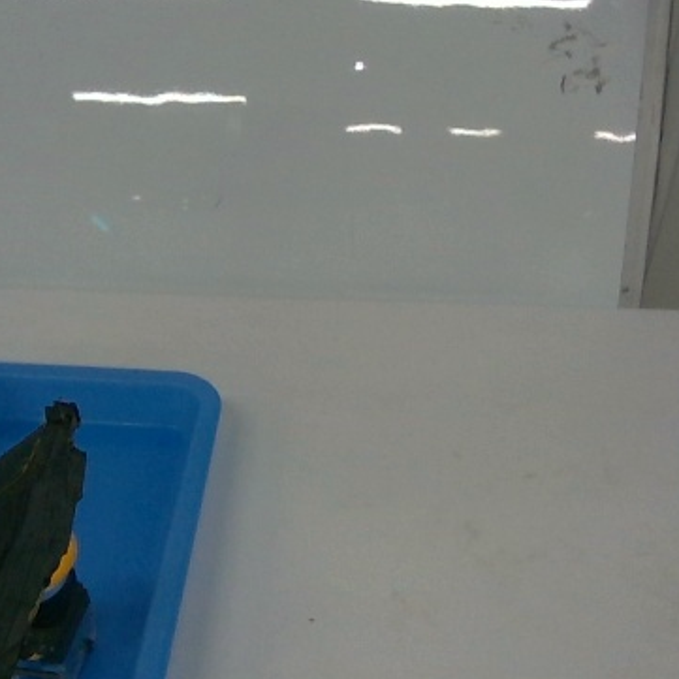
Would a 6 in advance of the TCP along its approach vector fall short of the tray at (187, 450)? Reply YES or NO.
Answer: YES.
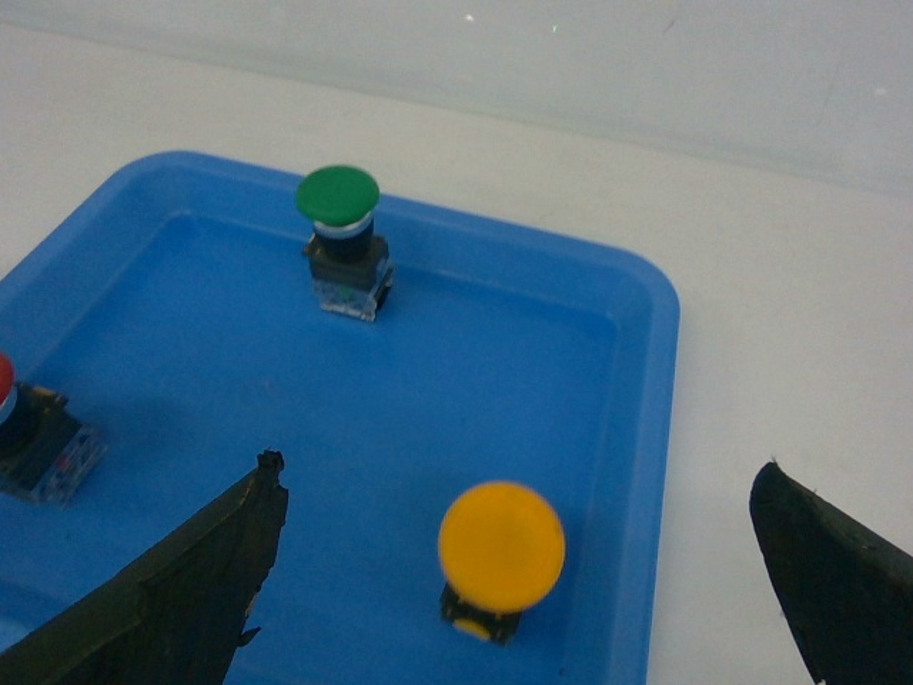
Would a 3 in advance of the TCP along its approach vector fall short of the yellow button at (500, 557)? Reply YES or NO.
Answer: NO.
